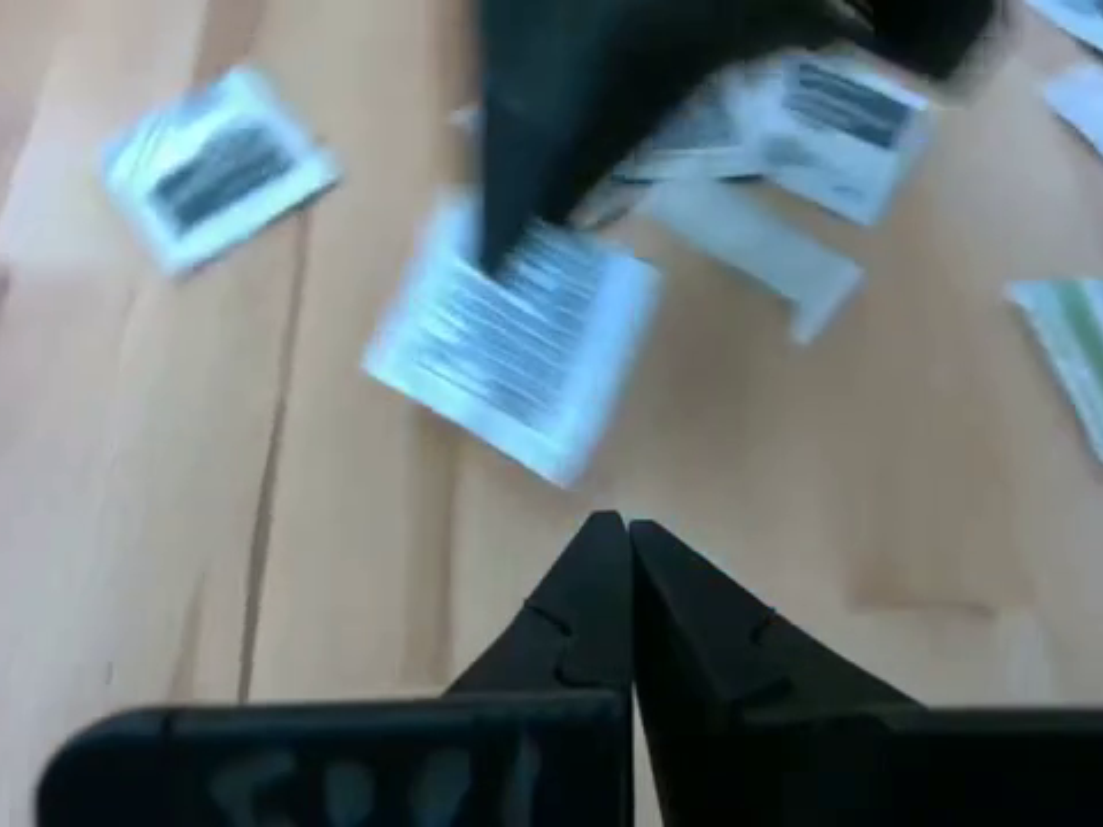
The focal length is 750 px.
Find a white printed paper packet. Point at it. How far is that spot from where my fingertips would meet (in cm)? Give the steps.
Where the fingertips would meet: pixel (636, 550), depth ≈ 11.0 cm
White printed paper packet: pixel (217, 164), depth ≈ 21.3 cm
Forward = object depth − fingertip depth = 21.3 − 11.0 = 10.3 cm
Right of the fingertips ≈ -11.1 cm
Down from the fingertips ≈ -9.3 cm
Total distance = √(forward² + right² + down²) = √(10.3² + (-11.1)² + (-9.3)²) = 17.8 cm
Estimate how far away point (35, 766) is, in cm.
15.1
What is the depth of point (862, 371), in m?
0.19
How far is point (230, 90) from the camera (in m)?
0.23
